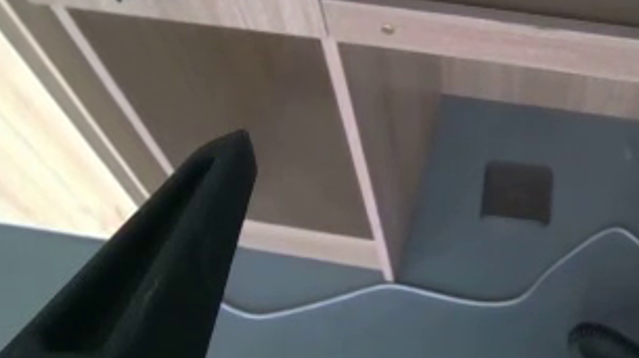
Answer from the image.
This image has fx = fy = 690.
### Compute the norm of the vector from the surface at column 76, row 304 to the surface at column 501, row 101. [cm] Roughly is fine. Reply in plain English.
The distance separating the surface at column 76, row 304 and the surface at column 501, row 101 is roughly 118 cm.

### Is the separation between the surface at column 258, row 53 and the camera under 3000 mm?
Yep

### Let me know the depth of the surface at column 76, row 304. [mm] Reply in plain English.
Along the camera's viewing axis, the surface at column 76, row 304 is 97 mm out.

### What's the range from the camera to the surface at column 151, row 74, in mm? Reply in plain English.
Relative to the camera, the surface at column 151, row 74 sits at a depth of 862 mm.

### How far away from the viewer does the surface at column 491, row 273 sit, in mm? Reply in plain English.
The z-distance from the camera to the surface at column 491, row 273 is 1047 mm.

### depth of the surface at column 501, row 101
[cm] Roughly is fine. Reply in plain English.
The distance from the camera to the surface at column 501, row 101 is 121 cm.

